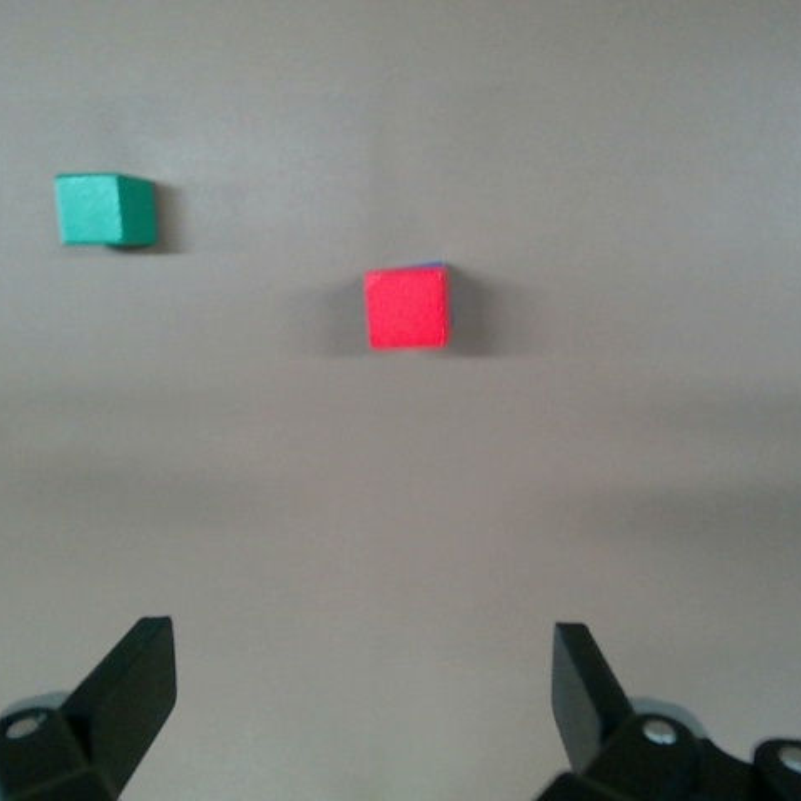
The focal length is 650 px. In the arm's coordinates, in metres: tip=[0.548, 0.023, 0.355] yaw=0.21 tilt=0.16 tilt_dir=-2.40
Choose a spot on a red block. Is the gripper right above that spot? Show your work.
Red block: pixel (409, 307)
Spot straight below the gripper: (455, 390)
Error right in the image: about -0.023 m
Error up in the image: about 0.070 m
Image right, in the arm's axes = (cos(yaw), sin(yaw)) = (cos(0.21), sin(0.21)) = (0.978, 0.208)
Image up, in the arm's axes = (-sin(yaw), cos(yaw)) = (-0.208, 0.978)
Move = error right * image right + error up * image up = -0.023 * (0.978, 0.208) + 0.070 * (-0.208, 0.978) = (-0.037, 0.064) m
Target = tip + move = (0.548, 0.023) + (-0.037, 0.064) = (0.511, 0.087) m
Distance to move = sqrt((-0.037)^2 + 0.064^2) = 0.074 m
Lined up (within 0.02 m)? 0.074 >= 0.02, so no
